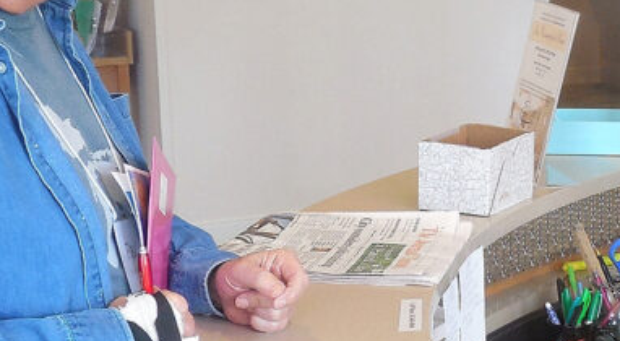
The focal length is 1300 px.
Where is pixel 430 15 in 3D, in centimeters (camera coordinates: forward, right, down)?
(582, 54, -69)

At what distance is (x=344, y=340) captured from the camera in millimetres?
1637

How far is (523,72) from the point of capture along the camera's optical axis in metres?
2.55

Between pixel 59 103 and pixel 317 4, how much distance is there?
4118 millimetres

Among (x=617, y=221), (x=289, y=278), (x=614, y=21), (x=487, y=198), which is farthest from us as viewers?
(x=614, y=21)

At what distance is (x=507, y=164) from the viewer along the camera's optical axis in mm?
2208

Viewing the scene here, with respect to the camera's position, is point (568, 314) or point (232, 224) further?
point (232, 224)

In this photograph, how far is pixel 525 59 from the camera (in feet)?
8.53

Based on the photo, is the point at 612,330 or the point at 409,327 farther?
the point at 612,330

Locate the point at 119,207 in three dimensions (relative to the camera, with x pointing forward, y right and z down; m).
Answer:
(1.59, -0.23, 0.04)

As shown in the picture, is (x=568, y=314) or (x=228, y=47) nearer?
(x=568, y=314)

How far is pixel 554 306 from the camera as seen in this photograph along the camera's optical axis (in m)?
2.42

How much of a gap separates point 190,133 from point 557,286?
3.28 meters

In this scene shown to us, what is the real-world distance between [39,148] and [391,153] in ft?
14.8

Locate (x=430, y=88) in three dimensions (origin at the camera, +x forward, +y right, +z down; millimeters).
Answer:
(5880, 547, -371)

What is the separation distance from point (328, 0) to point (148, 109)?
0.90m

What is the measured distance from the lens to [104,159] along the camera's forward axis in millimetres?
1611

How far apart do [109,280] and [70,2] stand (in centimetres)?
44

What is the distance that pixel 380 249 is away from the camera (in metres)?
2.03

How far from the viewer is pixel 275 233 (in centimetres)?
218

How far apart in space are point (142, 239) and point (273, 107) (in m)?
4.08

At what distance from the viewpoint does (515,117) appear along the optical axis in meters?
2.58

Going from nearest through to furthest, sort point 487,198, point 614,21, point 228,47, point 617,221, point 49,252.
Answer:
point 49,252 < point 487,198 < point 617,221 < point 228,47 < point 614,21
